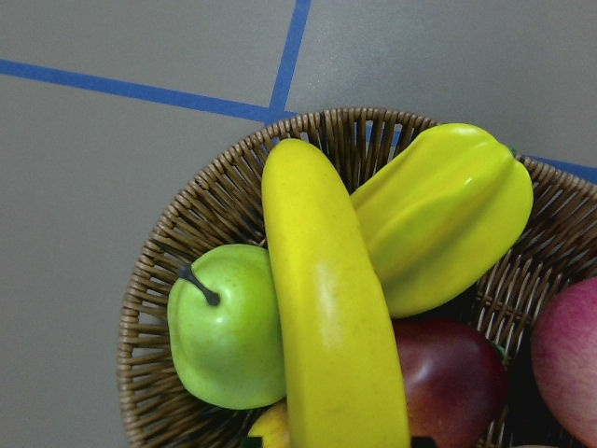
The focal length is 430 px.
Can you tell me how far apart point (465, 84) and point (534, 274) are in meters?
0.121

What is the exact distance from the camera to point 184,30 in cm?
28.4

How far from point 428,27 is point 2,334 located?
1.053ft

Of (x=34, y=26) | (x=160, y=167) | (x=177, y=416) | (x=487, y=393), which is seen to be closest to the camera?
(x=487, y=393)

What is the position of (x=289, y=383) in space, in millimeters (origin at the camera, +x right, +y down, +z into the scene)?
(-3, 53, 141)

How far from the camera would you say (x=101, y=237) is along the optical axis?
0.259 meters

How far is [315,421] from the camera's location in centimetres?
13.2

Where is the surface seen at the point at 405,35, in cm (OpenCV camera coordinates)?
(6.8, -12.0, 27.6)

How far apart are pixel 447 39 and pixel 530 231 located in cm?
13.2

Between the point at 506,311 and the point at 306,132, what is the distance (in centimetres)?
14.5

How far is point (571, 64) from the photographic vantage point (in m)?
0.266

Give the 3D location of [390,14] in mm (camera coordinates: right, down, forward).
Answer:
(59, -135, 279)

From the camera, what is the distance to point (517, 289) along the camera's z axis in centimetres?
23.4

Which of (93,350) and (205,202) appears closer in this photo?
(205,202)

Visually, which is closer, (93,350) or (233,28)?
(93,350)

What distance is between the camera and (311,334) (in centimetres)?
13.9

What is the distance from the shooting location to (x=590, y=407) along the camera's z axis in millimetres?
170

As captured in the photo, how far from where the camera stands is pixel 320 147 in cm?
23.4

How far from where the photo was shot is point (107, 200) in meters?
0.263

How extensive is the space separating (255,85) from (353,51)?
6.6cm

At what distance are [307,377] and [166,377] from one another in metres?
0.107

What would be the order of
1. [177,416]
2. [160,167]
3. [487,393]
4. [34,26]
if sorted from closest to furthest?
[487,393]
[177,416]
[160,167]
[34,26]
